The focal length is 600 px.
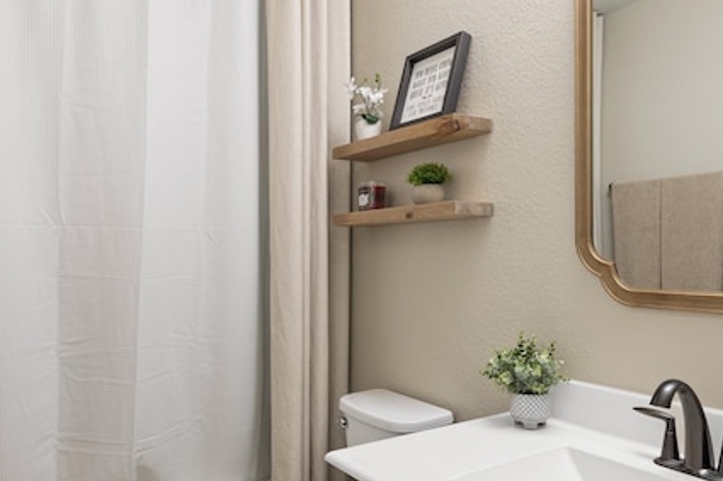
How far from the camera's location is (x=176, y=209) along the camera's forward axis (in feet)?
6.18

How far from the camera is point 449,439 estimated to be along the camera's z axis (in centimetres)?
119

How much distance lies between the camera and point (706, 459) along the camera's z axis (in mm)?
982

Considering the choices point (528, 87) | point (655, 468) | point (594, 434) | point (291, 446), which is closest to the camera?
point (655, 468)

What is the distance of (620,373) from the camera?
1231mm

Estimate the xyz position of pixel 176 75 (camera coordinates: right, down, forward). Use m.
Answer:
(-0.58, -0.51, 1.89)

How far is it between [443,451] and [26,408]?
3.96 ft

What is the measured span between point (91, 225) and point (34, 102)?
1.19 feet

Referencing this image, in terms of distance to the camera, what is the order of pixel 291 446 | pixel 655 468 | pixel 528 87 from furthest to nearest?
pixel 291 446 > pixel 528 87 > pixel 655 468

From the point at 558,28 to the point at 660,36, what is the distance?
25 cm

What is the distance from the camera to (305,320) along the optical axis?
195cm

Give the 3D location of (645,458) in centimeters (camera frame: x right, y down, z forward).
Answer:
(52, 40, 107)

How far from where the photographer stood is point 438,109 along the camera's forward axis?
1653 millimetres

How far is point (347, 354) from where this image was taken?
6.89 ft

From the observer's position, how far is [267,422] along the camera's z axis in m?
2.06

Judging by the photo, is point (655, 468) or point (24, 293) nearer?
point (655, 468)

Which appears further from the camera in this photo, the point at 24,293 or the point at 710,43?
the point at 24,293

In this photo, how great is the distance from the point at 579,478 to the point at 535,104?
0.84 m

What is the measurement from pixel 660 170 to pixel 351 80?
121 cm

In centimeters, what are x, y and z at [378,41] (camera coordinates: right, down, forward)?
(6, -67, 204)

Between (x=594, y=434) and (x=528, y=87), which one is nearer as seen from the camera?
(x=594, y=434)

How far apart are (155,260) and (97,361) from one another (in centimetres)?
34

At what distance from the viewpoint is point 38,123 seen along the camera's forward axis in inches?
66.4
